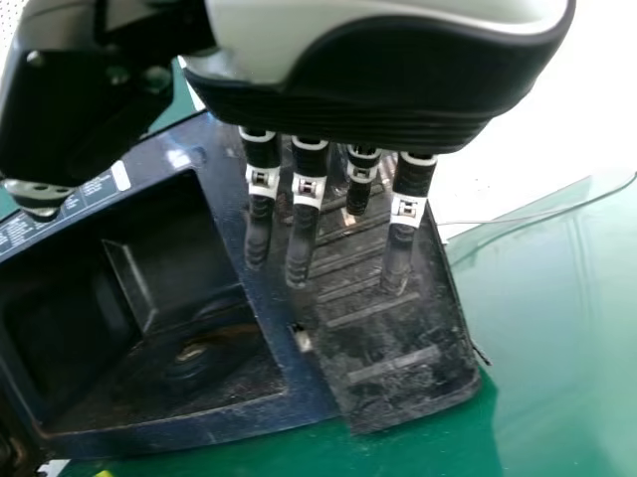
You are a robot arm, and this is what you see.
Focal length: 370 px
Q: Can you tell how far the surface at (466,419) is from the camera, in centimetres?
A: The distance from the camera to the surface at (466,419) is 21.7 centimetres.
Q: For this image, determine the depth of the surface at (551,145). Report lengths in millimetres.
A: The distance between the lens and the surface at (551,145) is 527 millimetres.
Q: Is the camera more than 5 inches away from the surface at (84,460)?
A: Yes.
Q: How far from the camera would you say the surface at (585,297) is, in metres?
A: The estimated depth of the surface at (585,297) from the camera is 0.279 metres.
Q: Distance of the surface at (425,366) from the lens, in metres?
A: The camera sees the surface at (425,366) at a depth of 0.220 metres.
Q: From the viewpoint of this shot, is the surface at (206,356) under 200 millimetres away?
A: No.
